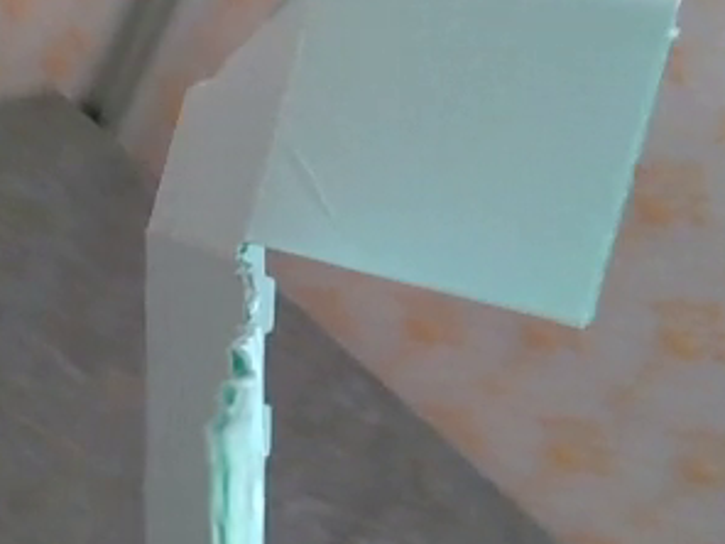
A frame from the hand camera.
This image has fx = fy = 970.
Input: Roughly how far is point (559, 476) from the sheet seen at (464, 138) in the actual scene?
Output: 68.2 centimetres
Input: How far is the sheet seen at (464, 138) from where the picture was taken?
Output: 10.0 centimetres
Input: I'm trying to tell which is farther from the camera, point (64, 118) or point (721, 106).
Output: Point (64, 118)
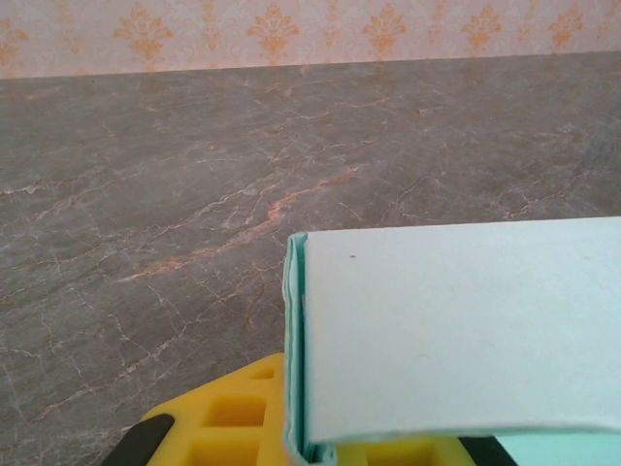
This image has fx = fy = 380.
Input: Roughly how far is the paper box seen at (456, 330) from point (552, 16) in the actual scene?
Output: 65.8 centimetres
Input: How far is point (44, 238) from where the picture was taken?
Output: 21.9 centimetres
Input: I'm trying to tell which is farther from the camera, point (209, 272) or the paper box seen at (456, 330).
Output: Point (209, 272)
